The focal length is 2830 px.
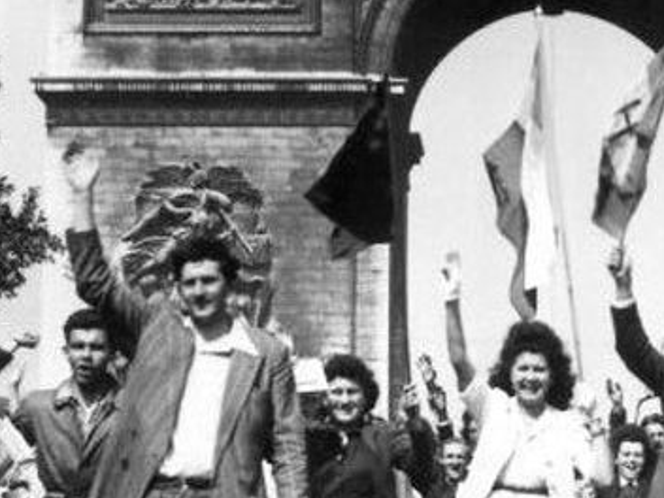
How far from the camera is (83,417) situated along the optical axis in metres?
12.5

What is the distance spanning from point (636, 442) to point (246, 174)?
15.6 m

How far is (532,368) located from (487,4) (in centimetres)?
2527

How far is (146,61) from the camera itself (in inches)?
1328

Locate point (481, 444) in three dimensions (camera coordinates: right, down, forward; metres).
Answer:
(0.67, 0.87, 12.56)

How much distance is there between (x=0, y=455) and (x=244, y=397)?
7635 mm

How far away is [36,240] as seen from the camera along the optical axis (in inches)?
2112

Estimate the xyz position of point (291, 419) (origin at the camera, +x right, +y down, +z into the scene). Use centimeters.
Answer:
(-14, 61, 1015)

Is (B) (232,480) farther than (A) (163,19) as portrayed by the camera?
No

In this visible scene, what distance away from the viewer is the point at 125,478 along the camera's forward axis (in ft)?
32.6

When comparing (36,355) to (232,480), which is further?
(36,355)

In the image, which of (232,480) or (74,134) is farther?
(74,134)

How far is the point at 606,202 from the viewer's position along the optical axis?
14.2 m

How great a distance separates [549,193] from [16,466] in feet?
13.7

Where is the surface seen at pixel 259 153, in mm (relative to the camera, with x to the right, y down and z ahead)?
(-851, -1122, 33453)

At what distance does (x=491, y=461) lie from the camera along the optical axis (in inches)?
492

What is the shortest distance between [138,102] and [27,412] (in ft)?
69.2

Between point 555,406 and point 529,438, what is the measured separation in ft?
0.86

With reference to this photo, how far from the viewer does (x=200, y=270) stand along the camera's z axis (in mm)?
10202

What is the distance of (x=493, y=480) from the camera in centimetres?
1251

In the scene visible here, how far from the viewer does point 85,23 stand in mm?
33910
